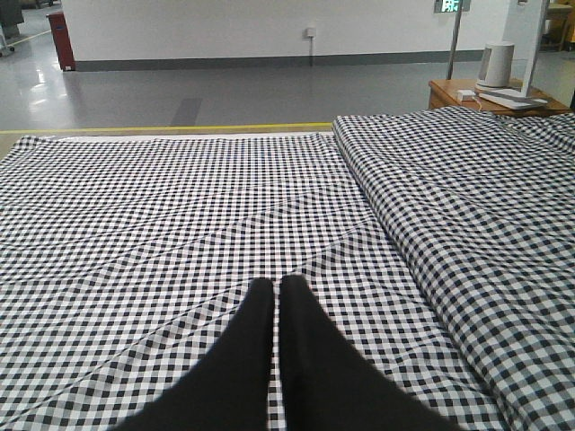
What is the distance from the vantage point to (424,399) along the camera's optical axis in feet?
1.957

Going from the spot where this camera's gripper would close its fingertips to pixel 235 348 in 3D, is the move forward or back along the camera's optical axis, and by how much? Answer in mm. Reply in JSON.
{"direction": "back", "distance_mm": 39}

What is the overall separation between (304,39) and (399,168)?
4157mm

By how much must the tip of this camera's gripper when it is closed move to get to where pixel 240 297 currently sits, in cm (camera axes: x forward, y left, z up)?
(66.9, 6.8, -14.8)

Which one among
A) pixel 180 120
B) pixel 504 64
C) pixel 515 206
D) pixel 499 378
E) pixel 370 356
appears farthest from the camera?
pixel 180 120

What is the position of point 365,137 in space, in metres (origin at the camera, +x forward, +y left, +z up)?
(1.286, -0.252, 0.173)

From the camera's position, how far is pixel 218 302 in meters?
0.777

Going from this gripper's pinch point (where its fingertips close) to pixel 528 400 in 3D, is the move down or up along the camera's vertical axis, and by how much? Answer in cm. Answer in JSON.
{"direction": "down", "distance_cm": 20.7}

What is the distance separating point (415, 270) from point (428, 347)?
16.0 cm

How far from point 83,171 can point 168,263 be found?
572mm

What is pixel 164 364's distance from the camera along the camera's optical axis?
2.172ft

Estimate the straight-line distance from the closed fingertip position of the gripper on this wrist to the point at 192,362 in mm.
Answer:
596

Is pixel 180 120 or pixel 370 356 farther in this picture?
pixel 180 120

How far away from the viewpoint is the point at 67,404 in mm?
599

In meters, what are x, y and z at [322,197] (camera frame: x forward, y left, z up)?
(1.109, -0.112, -0.001)

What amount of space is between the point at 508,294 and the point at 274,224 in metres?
0.500

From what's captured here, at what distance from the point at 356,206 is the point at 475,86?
1.245 meters

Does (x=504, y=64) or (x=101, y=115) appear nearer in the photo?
(x=504, y=64)

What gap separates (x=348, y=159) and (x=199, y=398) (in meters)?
1.206

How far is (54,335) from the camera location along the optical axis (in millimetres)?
721

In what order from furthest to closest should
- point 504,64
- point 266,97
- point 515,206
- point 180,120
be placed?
point 266,97
point 180,120
point 504,64
point 515,206

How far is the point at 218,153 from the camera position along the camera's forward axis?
139.9 centimetres

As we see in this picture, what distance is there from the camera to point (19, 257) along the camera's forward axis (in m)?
0.925

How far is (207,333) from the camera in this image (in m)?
0.711

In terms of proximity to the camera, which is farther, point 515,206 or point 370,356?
point 515,206

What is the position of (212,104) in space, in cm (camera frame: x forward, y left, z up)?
(376.3, 55.8, 79.0)

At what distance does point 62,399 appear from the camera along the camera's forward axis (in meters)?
0.603
